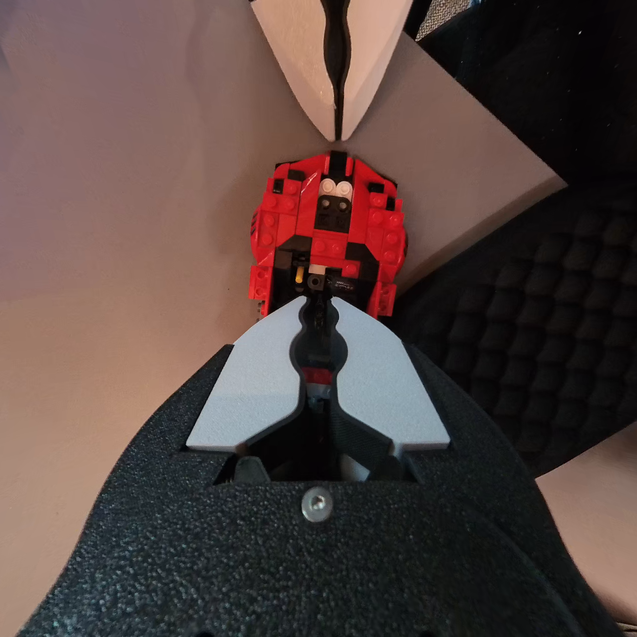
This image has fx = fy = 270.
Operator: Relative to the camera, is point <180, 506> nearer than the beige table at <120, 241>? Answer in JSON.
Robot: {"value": true}
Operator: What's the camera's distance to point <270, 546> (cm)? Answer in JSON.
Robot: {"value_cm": 4.5}
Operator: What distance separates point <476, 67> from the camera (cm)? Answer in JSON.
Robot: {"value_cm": 13.8}
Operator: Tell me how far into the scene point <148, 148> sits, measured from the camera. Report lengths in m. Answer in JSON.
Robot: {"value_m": 0.137}
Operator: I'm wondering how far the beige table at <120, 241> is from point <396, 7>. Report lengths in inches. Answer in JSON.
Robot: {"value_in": 6.3}
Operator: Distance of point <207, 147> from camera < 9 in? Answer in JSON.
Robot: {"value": true}
